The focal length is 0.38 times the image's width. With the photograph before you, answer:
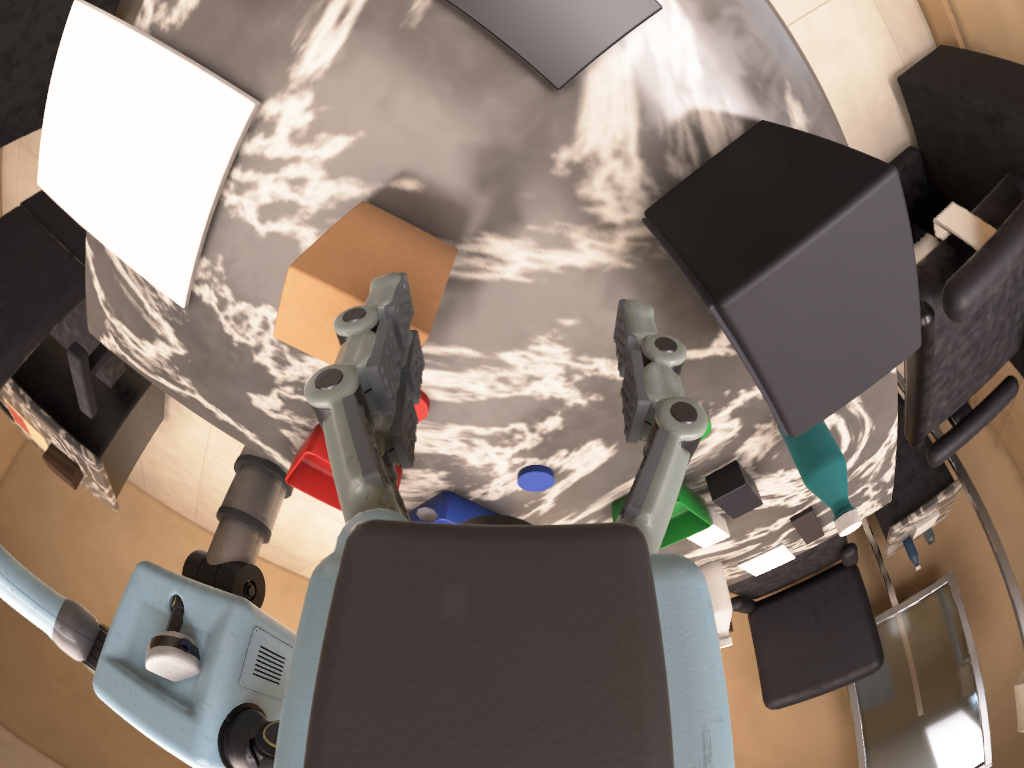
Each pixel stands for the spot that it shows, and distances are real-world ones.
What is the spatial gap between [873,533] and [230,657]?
9.452 ft

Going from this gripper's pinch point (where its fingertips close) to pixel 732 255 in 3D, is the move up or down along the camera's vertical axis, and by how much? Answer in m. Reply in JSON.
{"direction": "up", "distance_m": 0.039}

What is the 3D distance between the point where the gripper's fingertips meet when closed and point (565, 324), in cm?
17.5

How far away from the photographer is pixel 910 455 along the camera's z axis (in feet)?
3.504

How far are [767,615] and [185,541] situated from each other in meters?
4.654

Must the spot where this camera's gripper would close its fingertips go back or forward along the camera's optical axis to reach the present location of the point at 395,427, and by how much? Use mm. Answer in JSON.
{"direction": "back", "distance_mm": 30}

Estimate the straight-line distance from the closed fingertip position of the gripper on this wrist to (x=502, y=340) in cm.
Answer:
18.1

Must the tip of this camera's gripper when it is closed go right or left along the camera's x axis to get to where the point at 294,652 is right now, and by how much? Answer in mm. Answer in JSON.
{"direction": "left", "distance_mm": 34}

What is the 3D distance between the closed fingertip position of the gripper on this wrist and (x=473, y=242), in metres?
0.148

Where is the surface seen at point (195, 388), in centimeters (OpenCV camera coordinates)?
(-39.4, 0.6, 37.2)

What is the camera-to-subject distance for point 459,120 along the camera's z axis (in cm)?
20.6

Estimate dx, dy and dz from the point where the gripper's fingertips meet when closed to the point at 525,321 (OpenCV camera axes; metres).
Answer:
(0.010, -0.029, 0.167)

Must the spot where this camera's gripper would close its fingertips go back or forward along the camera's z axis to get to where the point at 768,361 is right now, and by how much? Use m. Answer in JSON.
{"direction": "forward", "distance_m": 0.023}

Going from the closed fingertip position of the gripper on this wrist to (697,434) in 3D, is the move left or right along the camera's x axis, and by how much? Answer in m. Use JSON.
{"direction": "right", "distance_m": 0.046}

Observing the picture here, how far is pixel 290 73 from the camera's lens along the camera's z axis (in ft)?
0.561

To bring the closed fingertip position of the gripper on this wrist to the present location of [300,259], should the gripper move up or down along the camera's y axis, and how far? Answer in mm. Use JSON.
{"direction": "up", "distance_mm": 41}

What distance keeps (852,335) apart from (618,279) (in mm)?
174

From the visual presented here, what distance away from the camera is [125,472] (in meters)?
1.264

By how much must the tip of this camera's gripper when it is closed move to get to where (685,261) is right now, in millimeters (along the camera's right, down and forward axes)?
(89, -43, 38)

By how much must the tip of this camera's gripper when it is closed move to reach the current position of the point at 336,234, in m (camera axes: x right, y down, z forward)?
(-0.102, -0.065, 0.053)
